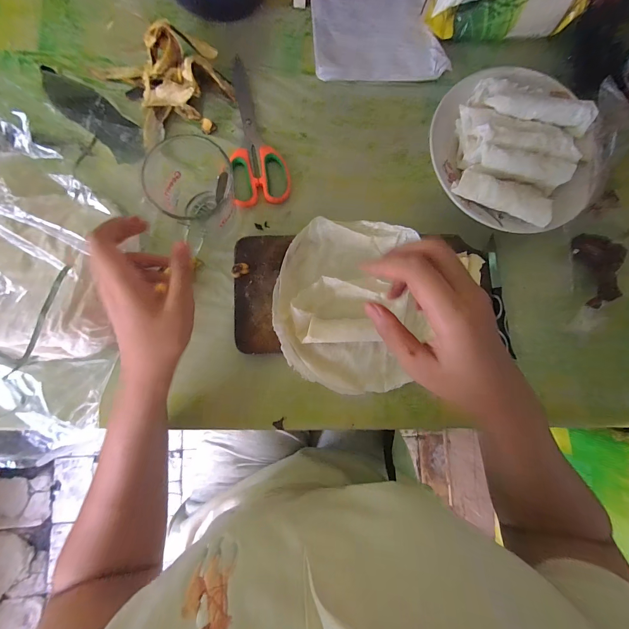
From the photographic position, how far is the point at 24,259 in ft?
1.007

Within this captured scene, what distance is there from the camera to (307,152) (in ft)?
1.261

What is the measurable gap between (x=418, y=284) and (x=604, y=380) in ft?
1.195

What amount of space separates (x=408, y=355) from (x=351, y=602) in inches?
5.98

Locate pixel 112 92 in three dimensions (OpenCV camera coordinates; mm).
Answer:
(-247, -273, 379)

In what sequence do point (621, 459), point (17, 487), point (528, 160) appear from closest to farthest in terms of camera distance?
point (528, 160), point (621, 459), point (17, 487)

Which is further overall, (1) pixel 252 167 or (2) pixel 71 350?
(1) pixel 252 167

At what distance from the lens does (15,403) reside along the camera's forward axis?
0.300m

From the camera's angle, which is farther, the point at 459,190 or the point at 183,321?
the point at 459,190

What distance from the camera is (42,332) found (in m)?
0.289

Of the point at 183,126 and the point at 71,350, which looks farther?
the point at 183,126

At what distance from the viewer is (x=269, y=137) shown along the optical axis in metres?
0.382

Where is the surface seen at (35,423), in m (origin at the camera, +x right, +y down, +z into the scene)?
(-0.288, 0.113, 0.316)

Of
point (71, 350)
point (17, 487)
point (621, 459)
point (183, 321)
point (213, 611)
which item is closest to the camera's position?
point (213, 611)

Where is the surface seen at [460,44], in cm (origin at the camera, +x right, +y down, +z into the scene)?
(20.0, -37.0, 41.7)

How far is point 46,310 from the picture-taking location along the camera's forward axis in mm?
284

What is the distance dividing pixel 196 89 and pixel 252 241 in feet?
0.631

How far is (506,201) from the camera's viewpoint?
34.0 centimetres

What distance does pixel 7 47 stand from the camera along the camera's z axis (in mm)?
382

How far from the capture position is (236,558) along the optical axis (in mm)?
219

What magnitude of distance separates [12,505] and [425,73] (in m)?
1.577

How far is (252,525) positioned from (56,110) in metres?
0.496

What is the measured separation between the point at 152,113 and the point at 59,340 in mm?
281
